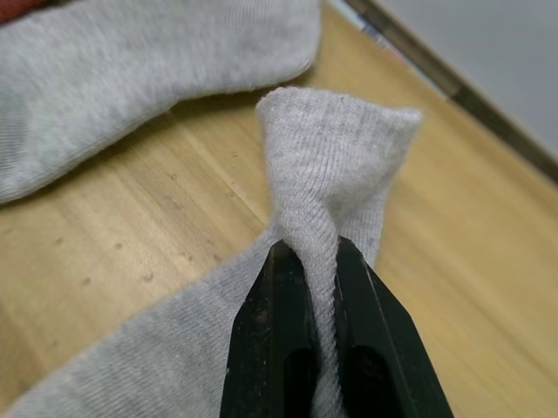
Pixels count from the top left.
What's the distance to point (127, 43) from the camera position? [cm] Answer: 14.2cm
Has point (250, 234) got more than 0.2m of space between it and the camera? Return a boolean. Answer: false
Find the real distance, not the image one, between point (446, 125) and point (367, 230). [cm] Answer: 7.9cm
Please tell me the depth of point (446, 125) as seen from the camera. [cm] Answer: 15.6cm
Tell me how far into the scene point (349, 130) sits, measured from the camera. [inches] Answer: 4.1in
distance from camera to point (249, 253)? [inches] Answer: 4.2in
